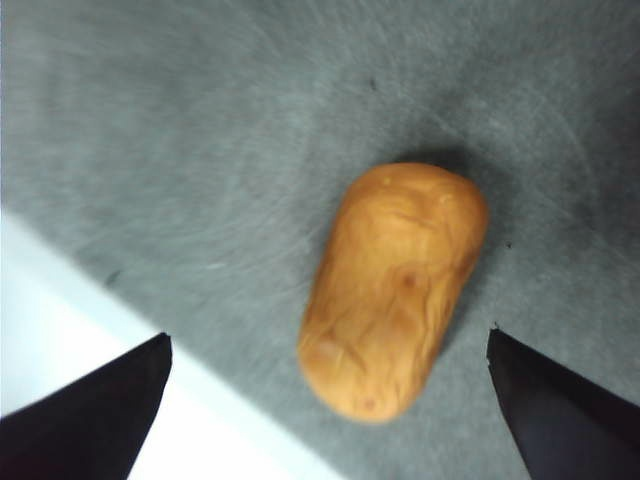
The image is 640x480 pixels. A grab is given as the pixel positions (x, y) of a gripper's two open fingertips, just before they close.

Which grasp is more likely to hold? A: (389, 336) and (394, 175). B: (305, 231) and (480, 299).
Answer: B

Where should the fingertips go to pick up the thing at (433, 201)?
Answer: [[298, 247], [475, 314]]

